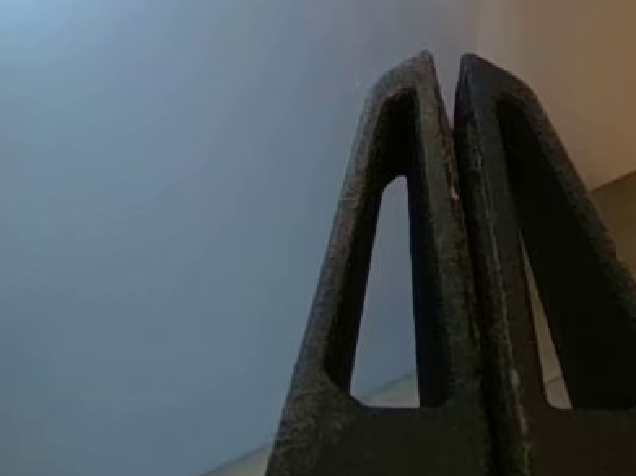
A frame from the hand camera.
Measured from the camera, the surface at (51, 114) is 76.8 centimeters away.
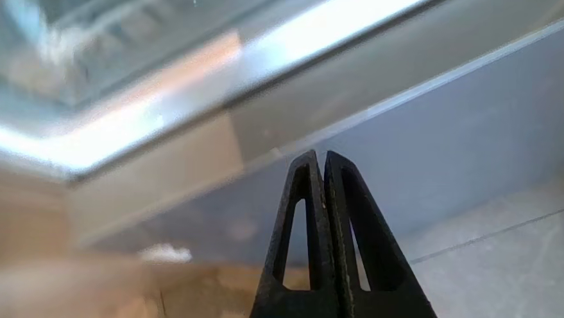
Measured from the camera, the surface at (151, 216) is 38.7 centimeters away.
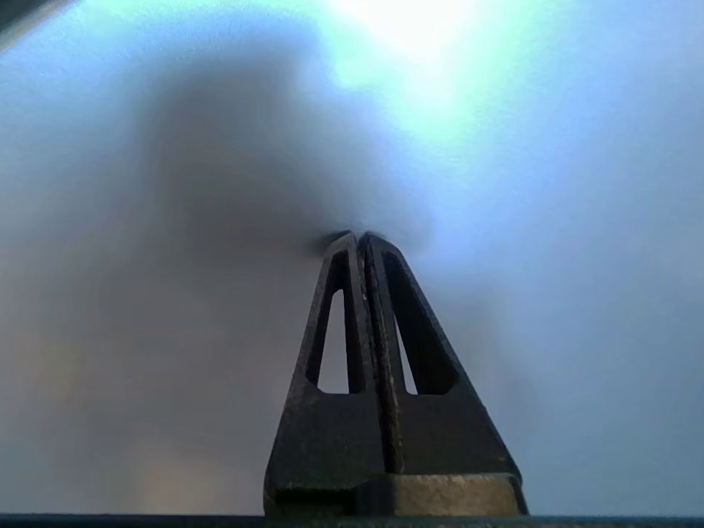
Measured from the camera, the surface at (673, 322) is 21.0 centimeters away.
